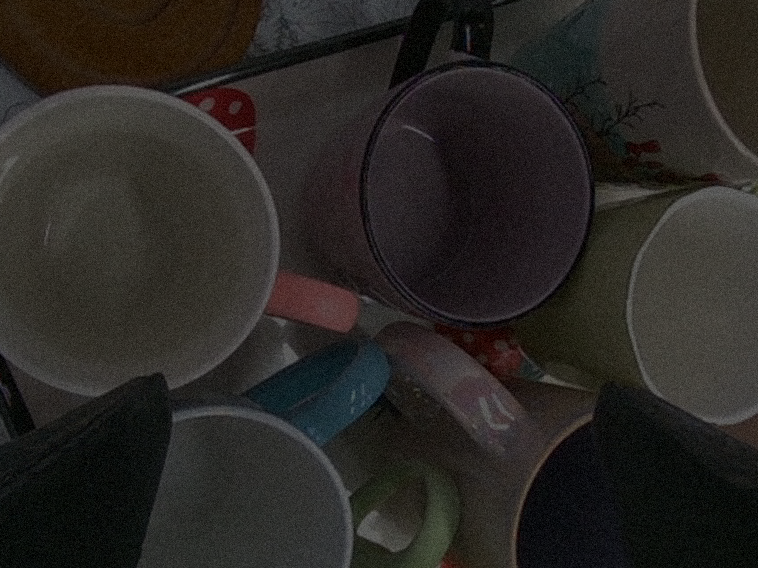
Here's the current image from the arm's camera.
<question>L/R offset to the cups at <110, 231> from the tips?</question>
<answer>Just about 106 mm to the left.</answer>
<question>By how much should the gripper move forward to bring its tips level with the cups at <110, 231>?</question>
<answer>It's 127 mm.</answer>
